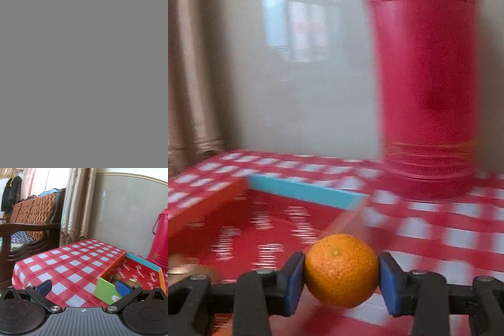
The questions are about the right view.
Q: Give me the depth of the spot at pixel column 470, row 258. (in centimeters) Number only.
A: 27.4
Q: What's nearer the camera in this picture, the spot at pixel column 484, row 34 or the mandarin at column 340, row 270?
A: mandarin at column 340, row 270
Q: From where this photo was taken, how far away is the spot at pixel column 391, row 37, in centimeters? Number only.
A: 34.3
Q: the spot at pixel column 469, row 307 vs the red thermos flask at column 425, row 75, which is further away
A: red thermos flask at column 425, row 75
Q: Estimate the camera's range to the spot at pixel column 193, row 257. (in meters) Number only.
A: 0.309
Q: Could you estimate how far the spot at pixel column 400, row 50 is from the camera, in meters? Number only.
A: 0.338
